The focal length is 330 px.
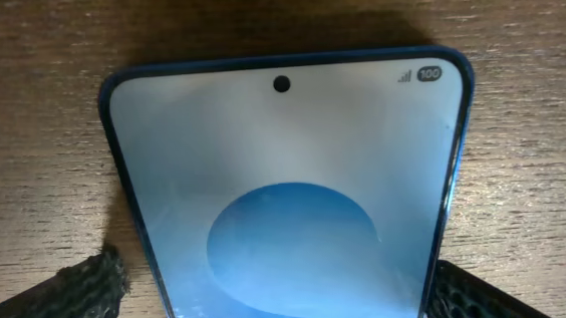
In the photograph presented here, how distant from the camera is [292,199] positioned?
0.078 meters

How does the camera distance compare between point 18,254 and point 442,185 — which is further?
point 18,254

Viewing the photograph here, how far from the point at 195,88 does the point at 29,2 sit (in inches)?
1.55

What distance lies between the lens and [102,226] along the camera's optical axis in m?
0.093

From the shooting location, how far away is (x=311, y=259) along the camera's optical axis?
8.6cm

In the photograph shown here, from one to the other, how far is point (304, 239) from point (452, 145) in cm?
4.1

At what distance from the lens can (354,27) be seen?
0.070m

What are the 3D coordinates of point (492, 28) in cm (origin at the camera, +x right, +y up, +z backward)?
(4.6, 2.8, -7.1)

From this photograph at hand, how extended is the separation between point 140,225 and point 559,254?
12.3 cm

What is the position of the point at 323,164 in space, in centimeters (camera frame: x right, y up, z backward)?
(0.9, -0.1, -7.4)

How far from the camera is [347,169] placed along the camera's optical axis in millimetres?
74

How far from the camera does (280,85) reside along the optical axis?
66mm

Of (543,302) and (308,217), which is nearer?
(308,217)

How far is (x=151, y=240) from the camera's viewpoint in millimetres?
84

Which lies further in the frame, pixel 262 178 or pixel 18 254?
pixel 18 254

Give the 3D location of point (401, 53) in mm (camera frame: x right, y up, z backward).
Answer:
(24, 21, -66)

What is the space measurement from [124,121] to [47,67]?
2.3cm

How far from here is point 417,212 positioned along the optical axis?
0.261 ft

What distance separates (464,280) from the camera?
81 mm

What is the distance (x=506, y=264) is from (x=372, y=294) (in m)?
0.046

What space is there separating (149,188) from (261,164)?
1.09 inches
